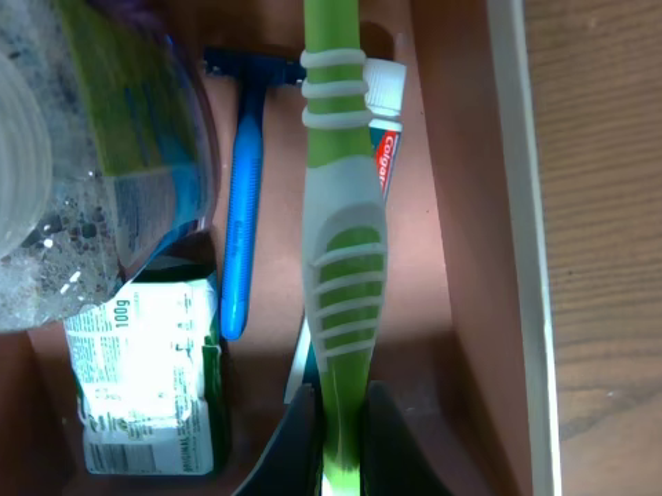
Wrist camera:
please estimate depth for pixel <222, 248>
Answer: Roughly 7.4in.
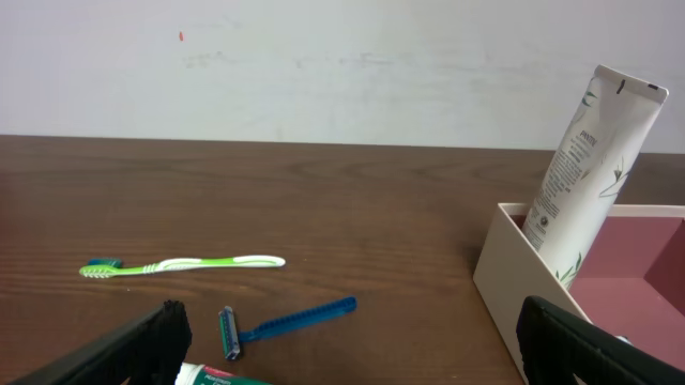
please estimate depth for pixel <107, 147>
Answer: Roughly 22.0in.
